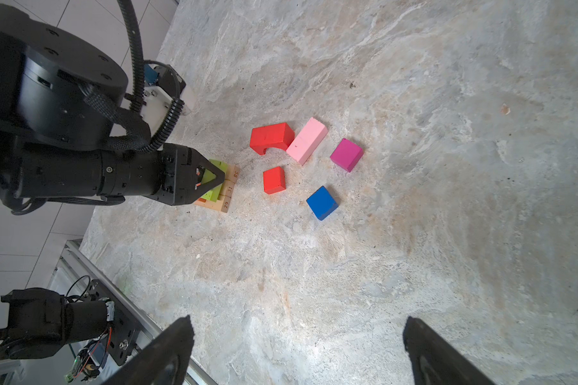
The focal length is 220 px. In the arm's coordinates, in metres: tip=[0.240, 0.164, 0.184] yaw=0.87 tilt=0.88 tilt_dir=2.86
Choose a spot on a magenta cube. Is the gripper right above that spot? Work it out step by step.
Magenta cube: pixel (347, 154)
Going straight down, the gripper lands at: (362, 301)
Gap right in the image ≈ 0.001 m
Gap up in the image ≈ 0.163 m
Image right, in the arm's axes = (cos(yaw), sin(yaw)) = (cos(0.87), sin(0.87)) = (0.645, 0.764)
Image up, in the arm's axes = (-sin(yaw), cos(yaw)) = (-0.764, 0.645)
Move = gap right * image right + gap up * image up = 0.001 * (0.645, 0.764) + 0.163 * (-0.764, 0.645) = (-0.124, 0.106) m
New position = tip + move = (0.240, 0.164) + (-0.124, 0.106) = (0.116, 0.270) m
Length of the move = sqrt((-0.124)^2 + 0.106^2) = 0.163 m
Lined up (within 0.02 m)? 0.163 >= 0.02, so no
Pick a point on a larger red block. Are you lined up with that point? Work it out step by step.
Larger red block: pixel (276, 135)
Going straight down, the gripper lands at: (362, 301)
Gap right in the image ≈ -0.095 m
Gap up in the image ≈ 0.209 m
Image right, in the arm's axes = (cos(yaw), sin(yaw)) = (cos(0.87), sin(0.87)) = (0.645, 0.764)
Image up, in the arm's axes = (-sin(yaw), cos(yaw)) = (-0.764, 0.645)
Move = gap right * image right + gap up * image up = -0.095 * (0.645, 0.764) + 0.209 * (-0.764, 0.645) = (-0.221, 0.062) m
New position = tip + move = (0.240, 0.164) + (-0.221, 0.062) = (0.019, 0.226) m
Length of the move = sqrt((-0.221)^2 + 0.062^2) = 0.230 m
Lined up (within 0.02 m)? 0.230 >= 0.02, so no
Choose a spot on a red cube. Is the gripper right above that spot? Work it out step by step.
Red cube: pixel (274, 185)
Going straight down, the gripper lands at: (362, 301)
Gap right in the image ≈ -0.108 m
Gap up in the image ≈ 0.145 m
Image right, in the arm's axes = (cos(yaw), sin(yaw)) = (cos(0.87), sin(0.87)) = (0.645, 0.764)
Image up, in the arm's axes = (-sin(yaw), cos(yaw)) = (-0.764, 0.645)
Move = gap right * image right + gap up * image up = -0.108 * (0.645, 0.764) + 0.145 * (-0.764, 0.645) = (-0.180, 0.011) m
New position = tip + move = (0.240, 0.164) + (-0.180, 0.011) = (0.060, 0.175) m
Length of the move = sqrt((-0.180)^2 + 0.011^2) = 0.180 m
Lined up (within 0.02 m)? 0.180 >= 0.02, so no
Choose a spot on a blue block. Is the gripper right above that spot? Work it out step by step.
Blue block: pixel (321, 202)
Going straight down, the gripper lands at: (362, 301)
Gap right in the image ≈ -0.037 m
Gap up in the image ≈ 0.109 m
Image right, in the arm's axes = (cos(yaw), sin(yaw)) = (cos(0.87), sin(0.87)) = (0.645, 0.764)
Image up, in the arm's axes = (-sin(yaw), cos(yaw)) = (-0.764, 0.645)
Move = gap right * image right + gap up * image up = -0.037 * (0.645, 0.764) + 0.109 * (-0.764, 0.645) = (-0.107, 0.042) m
New position = tip + move = (0.240, 0.164) + (-0.107, 0.042) = (0.133, 0.206) m
Length of the move = sqrt((-0.107)^2 + 0.042^2) = 0.115 m
Lined up (within 0.02 m)? 0.115 >= 0.02, so no
